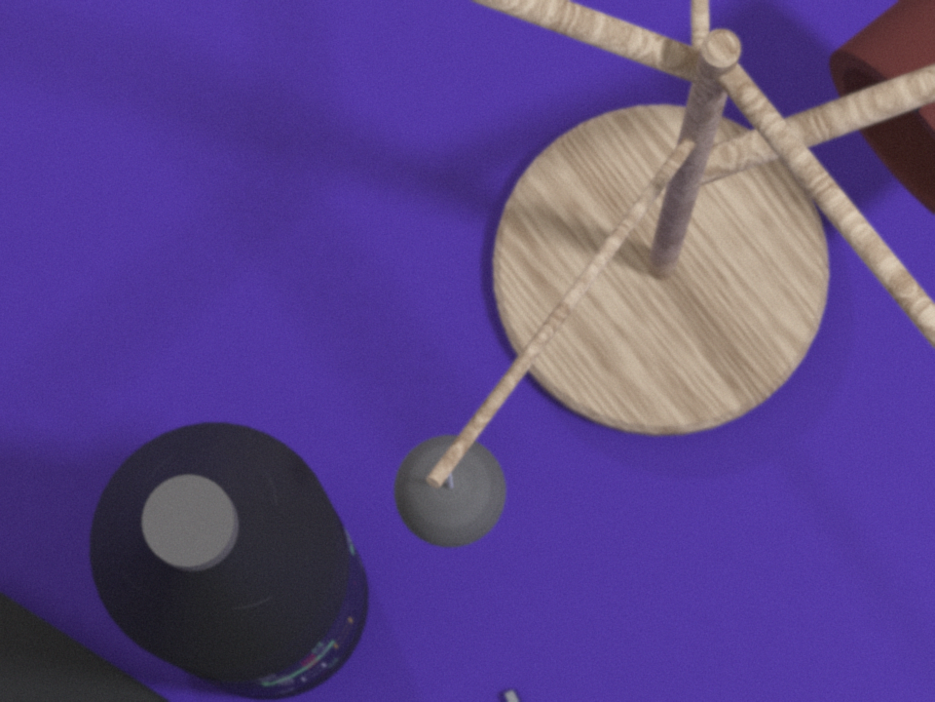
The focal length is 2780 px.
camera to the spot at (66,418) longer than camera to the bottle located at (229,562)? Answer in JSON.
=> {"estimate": true}
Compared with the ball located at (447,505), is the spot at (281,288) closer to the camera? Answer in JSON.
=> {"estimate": false}
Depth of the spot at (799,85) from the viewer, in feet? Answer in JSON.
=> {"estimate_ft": 4.1}
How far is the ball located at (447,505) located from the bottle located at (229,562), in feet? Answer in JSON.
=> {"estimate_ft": 0.3}
